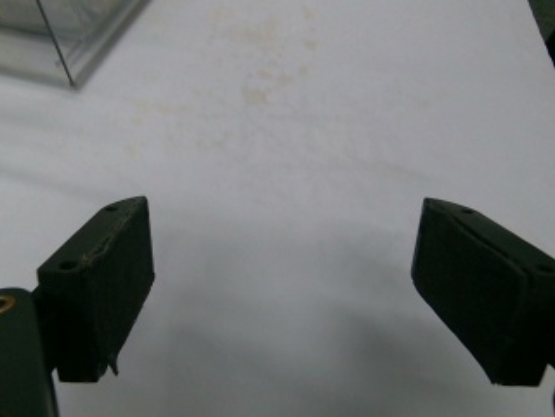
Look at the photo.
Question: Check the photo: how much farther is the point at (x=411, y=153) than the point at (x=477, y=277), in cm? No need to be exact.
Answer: 8 cm

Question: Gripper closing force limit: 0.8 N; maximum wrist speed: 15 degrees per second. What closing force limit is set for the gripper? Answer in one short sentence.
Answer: The gripper's closing force limit is 0.8 N.

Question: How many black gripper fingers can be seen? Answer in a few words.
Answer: Two gripper fingers

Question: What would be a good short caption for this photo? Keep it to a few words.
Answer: Open black gripper over a stained white surface

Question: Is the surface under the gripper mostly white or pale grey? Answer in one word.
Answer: Yes

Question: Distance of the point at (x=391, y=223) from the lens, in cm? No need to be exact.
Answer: 14 cm

